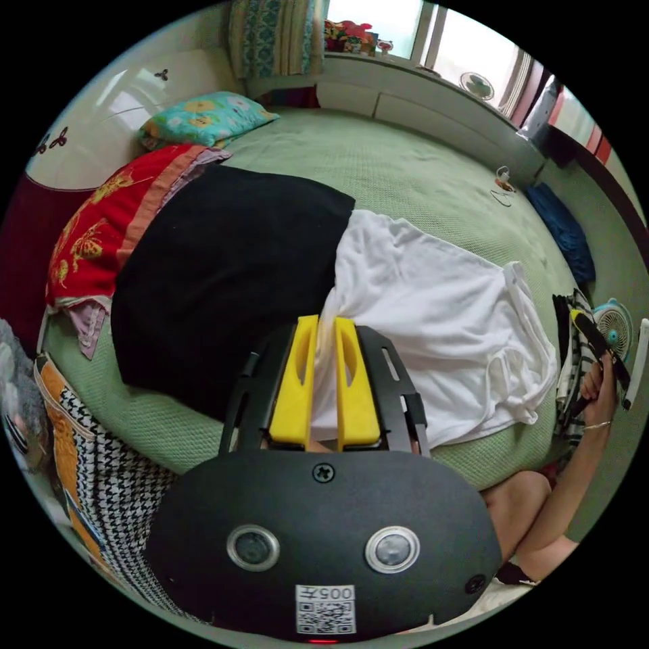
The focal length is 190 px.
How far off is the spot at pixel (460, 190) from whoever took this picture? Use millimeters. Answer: About 539 millimeters
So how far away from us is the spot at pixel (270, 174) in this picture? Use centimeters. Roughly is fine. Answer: About 34 centimeters
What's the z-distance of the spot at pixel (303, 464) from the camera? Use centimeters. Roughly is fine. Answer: About 5 centimeters
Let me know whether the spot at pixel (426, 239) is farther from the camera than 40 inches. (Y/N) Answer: N
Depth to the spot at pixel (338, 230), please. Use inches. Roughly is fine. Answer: About 13 inches
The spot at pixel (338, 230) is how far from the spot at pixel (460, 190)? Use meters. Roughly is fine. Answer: About 0.68 meters
